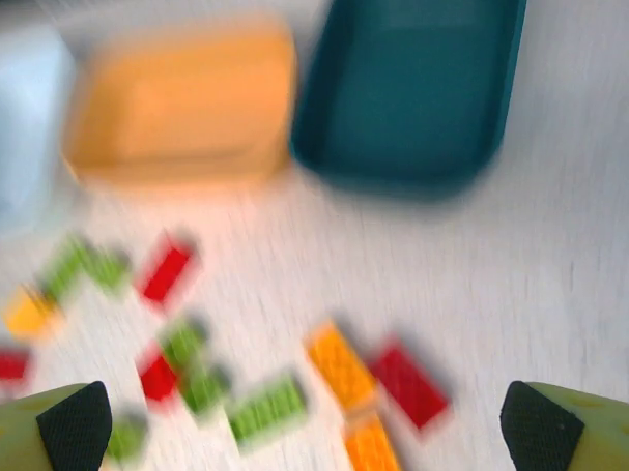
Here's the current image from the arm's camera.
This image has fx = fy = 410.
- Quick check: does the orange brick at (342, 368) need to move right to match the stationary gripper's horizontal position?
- No.
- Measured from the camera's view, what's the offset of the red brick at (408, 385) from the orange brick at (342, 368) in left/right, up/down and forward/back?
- Right: 4.6 cm, down: 0.8 cm and back: 1.9 cm.
